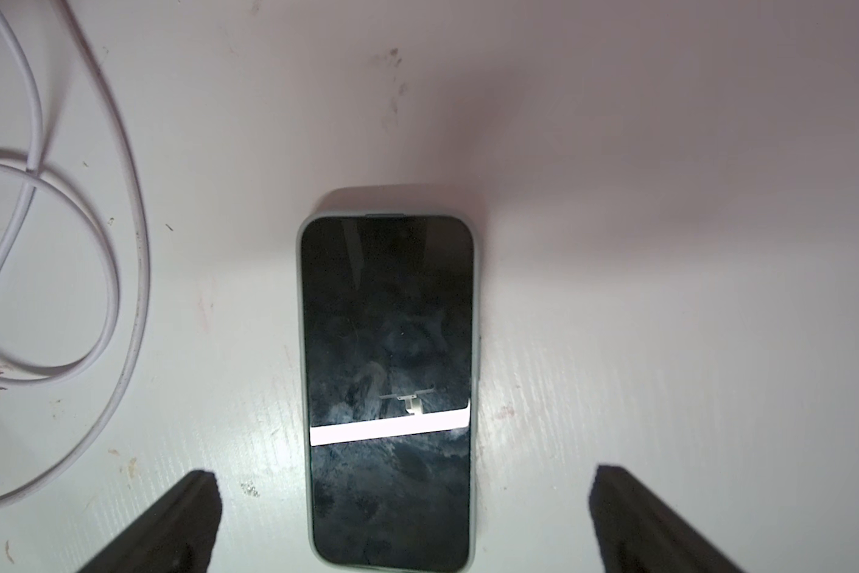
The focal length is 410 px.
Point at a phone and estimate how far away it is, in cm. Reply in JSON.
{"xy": [384, 268], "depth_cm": 16.7}
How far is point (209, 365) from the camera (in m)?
0.191
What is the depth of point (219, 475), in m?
0.198
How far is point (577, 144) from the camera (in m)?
0.161
